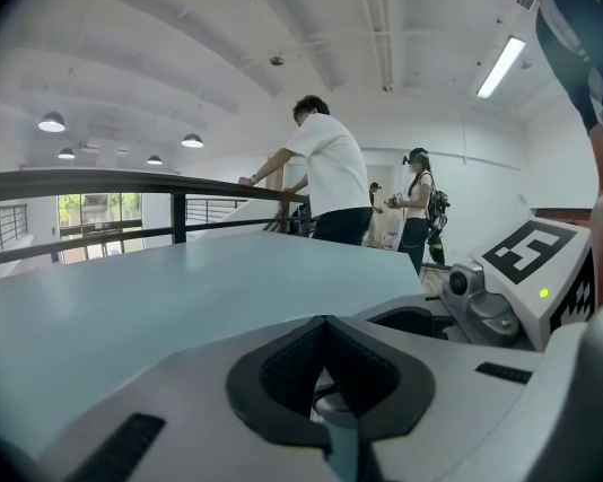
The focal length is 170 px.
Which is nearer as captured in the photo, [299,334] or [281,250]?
[299,334]

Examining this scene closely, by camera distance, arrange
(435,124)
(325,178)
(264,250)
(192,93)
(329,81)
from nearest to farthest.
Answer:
1. (264,250)
2. (325,178)
3. (435,124)
4. (329,81)
5. (192,93)

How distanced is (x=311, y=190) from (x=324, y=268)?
26.08 inches

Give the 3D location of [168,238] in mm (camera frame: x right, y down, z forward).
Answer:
(-3916, -19, 4466)

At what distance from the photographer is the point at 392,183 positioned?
284.8 centimetres

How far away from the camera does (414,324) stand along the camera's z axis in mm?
118

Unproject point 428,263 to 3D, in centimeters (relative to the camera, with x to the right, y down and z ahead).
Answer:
(237.1, 46.2, 268.9)

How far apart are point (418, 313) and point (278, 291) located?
0.919 feet

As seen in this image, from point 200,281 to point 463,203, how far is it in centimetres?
364.3

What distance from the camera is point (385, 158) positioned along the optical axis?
2793mm

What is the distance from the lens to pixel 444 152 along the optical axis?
212.9 cm

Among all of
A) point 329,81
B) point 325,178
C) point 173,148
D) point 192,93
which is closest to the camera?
point 325,178

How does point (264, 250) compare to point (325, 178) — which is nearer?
point (264, 250)

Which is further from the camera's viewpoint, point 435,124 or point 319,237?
point 435,124

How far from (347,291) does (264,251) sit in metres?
0.365

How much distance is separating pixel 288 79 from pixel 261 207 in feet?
9.174

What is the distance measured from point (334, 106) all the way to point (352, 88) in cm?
52.9

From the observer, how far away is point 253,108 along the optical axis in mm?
3658

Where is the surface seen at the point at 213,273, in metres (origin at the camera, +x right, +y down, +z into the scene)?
(-0.221, 0.084, 0.413)

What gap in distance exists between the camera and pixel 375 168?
3.068 meters

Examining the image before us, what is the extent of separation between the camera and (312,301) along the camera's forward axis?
317 mm

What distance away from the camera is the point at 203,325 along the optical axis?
9.16 inches

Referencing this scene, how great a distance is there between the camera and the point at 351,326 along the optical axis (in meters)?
0.092
